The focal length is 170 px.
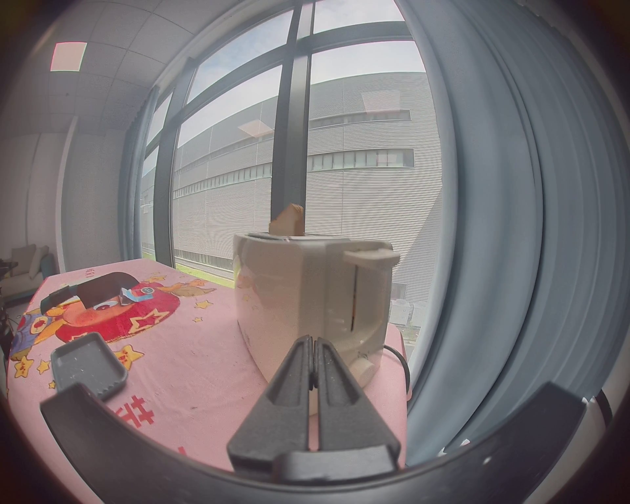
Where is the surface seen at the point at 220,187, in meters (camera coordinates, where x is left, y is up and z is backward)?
(0.590, 0.390, -0.929)

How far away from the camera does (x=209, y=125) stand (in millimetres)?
936

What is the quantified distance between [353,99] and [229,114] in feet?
2.65

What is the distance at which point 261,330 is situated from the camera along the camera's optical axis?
15.2cm

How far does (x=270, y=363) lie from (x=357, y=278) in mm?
115

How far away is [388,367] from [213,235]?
1.15 metres

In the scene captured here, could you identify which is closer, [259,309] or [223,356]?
[259,309]

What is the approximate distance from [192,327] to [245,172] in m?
0.83

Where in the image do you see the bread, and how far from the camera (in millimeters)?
(289, 220), 188 millimeters

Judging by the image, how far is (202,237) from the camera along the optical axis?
1.07 meters

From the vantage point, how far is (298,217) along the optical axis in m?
0.19

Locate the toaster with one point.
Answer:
(295,288)

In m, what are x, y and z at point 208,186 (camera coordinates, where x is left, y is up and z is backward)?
(0.709, 0.424, -0.976)

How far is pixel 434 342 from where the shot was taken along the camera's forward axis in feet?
1.23

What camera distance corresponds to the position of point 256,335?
6.54 inches

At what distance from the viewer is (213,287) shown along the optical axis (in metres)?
0.42

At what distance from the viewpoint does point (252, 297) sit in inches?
6.67

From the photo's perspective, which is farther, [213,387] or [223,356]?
[223,356]
